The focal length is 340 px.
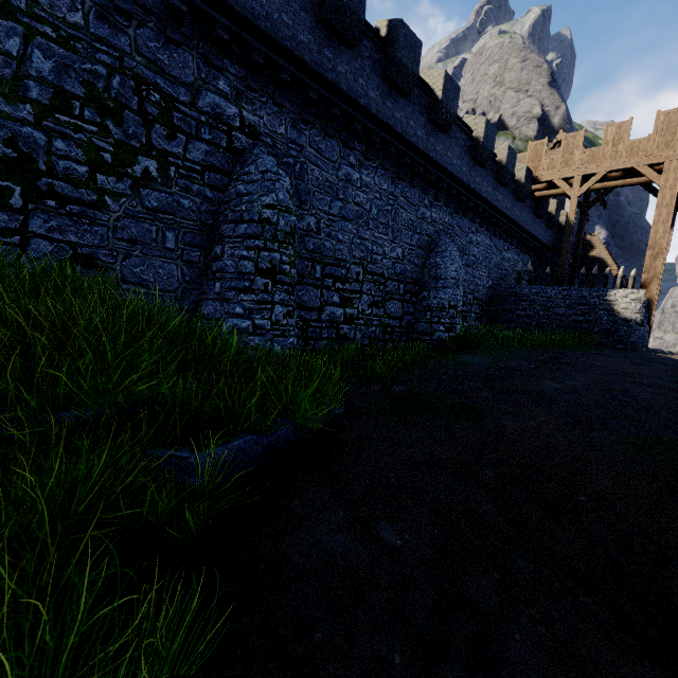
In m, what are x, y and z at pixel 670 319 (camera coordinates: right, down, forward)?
(54.44, -3.22, 55.75)

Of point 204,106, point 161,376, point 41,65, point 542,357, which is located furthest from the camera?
point 542,357

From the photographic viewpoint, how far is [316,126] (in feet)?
35.8

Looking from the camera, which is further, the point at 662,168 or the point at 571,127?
the point at 571,127

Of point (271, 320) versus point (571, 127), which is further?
point (571, 127)

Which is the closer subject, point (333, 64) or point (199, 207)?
point (199, 207)

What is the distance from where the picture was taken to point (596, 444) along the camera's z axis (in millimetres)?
6086

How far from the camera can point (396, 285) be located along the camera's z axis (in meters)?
15.1

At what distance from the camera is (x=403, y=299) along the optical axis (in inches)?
613

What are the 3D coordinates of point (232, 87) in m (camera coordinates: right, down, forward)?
(-2.81, -6.64, 8.95)

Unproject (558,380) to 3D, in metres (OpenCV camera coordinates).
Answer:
(6.47, 1.23, 9.98)

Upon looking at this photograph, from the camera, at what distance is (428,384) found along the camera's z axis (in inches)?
364

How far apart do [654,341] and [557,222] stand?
40.7 m

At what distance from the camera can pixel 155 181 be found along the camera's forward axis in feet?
26.4

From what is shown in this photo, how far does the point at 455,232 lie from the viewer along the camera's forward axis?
58.6 feet

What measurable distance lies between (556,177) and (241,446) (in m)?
24.4

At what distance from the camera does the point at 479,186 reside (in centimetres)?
1792

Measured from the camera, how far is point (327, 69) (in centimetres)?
1031

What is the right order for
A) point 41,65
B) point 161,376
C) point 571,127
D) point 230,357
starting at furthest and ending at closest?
point 571,127 → point 41,65 → point 230,357 → point 161,376

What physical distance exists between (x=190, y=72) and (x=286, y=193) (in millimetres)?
3455

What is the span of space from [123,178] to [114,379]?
21.1 feet

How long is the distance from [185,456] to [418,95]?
50.6 feet

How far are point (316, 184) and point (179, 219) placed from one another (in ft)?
15.6
